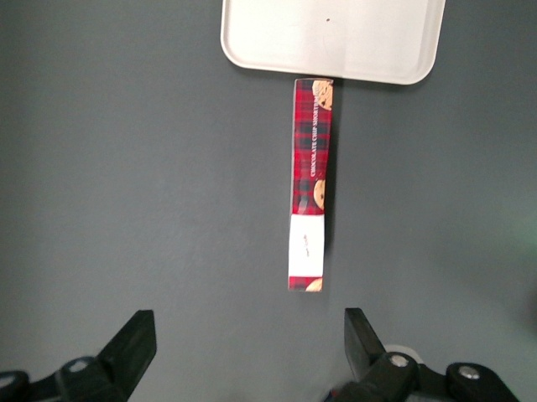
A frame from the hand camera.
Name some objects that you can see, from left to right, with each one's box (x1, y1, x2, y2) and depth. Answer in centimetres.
- white plastic tray: [221, 0, 445, 85], 40.0 cm
- red plaid cookie box: [288, 79, 333, 291], 33.4 cm

